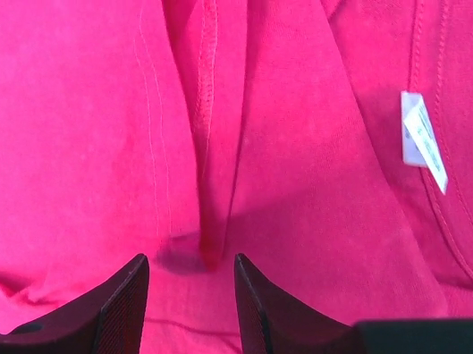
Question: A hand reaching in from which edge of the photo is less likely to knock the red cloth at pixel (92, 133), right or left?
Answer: Right.

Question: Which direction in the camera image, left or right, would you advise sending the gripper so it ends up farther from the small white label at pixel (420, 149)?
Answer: Left.

